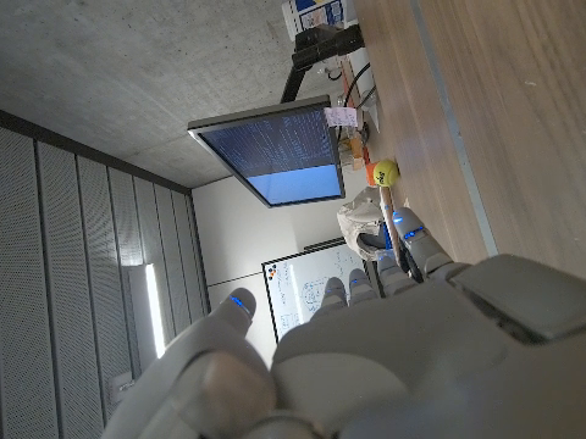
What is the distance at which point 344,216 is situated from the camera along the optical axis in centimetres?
144.4

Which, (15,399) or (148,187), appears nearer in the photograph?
(15,399)

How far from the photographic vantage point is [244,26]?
119.1 cm

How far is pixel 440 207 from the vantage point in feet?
1.095

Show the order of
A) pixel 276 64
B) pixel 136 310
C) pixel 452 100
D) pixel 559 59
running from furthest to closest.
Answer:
pixel 136 310 → pixel 276 64 → pixel 452 100 → pixel 559 59

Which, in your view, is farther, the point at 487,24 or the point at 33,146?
the point at 33,146

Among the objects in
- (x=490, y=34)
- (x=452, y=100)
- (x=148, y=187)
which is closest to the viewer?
(x=490, y=34)

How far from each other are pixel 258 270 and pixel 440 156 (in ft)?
7.502

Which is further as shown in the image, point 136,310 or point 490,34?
point 136,310

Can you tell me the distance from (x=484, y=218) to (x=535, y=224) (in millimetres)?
64

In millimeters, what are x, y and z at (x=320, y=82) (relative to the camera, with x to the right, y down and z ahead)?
(180, -796, 1750)

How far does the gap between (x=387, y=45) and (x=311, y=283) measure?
1688mm

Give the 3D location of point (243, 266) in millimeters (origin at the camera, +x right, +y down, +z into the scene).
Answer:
(-448, 405, 2509)

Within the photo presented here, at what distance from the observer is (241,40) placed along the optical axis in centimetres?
125.7

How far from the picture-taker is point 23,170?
1.379 m

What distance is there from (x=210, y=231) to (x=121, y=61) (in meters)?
1.556

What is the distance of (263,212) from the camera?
2.533 metres

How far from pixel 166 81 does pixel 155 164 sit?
0.853 m

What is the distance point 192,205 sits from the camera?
267.0 centimetres

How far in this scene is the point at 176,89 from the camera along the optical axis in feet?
4.770

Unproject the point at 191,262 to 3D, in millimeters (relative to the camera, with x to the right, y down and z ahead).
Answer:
(-882, 355, 2405)

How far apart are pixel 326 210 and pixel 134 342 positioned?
1.646 metres

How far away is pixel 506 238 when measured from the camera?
7.79 inches
